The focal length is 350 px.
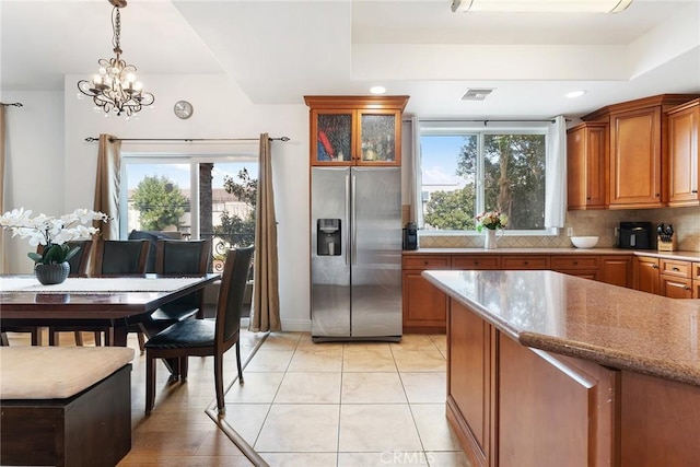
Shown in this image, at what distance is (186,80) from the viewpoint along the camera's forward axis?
3975 millimetres

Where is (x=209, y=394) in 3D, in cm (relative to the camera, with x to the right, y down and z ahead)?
(-101, 115, 250)

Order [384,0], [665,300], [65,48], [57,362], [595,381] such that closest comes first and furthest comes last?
1. [595,381]
2. [665,300]
3. [57,362]
4. [384,0]
5. [65,48]

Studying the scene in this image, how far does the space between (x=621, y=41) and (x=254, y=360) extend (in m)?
4.31

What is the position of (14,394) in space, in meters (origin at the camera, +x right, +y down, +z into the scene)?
(-1.40, 0.67, 1.46)

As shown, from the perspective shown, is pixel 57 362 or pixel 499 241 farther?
pixel 499 241

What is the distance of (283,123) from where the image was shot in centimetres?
398

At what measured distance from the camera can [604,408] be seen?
2.72ft

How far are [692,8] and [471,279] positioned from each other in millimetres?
2778

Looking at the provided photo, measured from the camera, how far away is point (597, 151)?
3.92m

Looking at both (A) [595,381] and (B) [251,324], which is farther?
(B) [251,324]

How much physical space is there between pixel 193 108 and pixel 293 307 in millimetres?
2553

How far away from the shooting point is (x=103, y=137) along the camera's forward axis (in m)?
3.82

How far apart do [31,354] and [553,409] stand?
2272mm

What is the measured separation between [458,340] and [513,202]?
305 centimetres

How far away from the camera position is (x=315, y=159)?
3.57m

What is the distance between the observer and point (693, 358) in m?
0.69

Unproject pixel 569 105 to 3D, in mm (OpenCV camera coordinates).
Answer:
(2421, -1413, 3848)

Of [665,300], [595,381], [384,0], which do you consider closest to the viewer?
[595,381]

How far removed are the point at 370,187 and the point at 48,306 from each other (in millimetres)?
2628

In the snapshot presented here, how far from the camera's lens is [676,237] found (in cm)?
380

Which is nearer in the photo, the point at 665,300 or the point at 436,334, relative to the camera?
the point at 665,300

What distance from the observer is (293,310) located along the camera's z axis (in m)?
4.04
